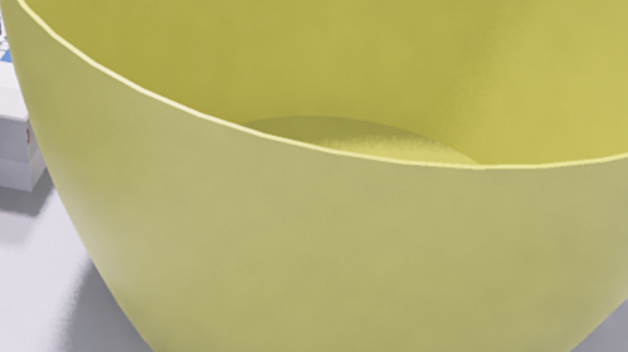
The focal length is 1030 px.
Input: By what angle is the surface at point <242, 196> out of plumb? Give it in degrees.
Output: About 4 degrees
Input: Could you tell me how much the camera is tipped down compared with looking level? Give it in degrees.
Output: About 39 degrees
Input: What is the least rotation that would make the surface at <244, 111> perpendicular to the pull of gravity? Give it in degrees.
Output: About 68 degrees
